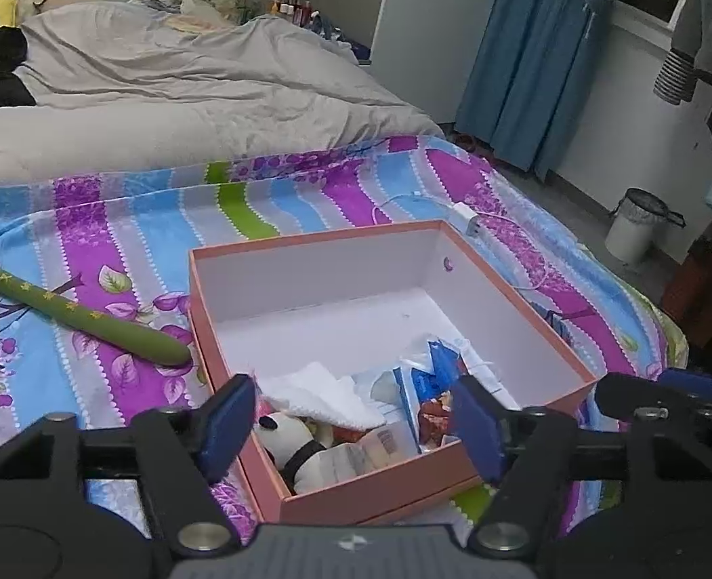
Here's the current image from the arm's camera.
<question>Who's closer to the camera, the green mallet-shaped soft toy seen at <38, 300> or pixel <570, 169>? Format: JSON</question>
<answer>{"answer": "green mallet-shaped soft toy seen at <38, 300>"}</answer>
<question>Who's closer to the camera, the white bin seen at <635, 226> or pixel <303, 449>? Format: JSON</question>
<answer>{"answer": "pixel <303, 449>"}</answer>
<question>Who's closer to the camera, pixel <710, 261> or the panda plush seen at <292, 439>? Format: JSON</question>
<answer>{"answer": "panda plush seen at <292, 439>"}</answer>
<question>Who's closer to the camera, pixel <551, 483> or pixel <307, 415>? Format: JSON</question>
<answer>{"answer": "pixel <551, 483>"}</answer>
<question>Who's closer to the camera, pixel <413, 70> or pixel <55, 221>? Format: JSON</question>
<answer>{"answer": "pixel <55, 221>"}</answer>
<question>distance from the white bin seen at <635, 226> to the panda plush seen at <292, 439>? Use mm. Format: JSON</question>
<answer>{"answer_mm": 2045}</answer>
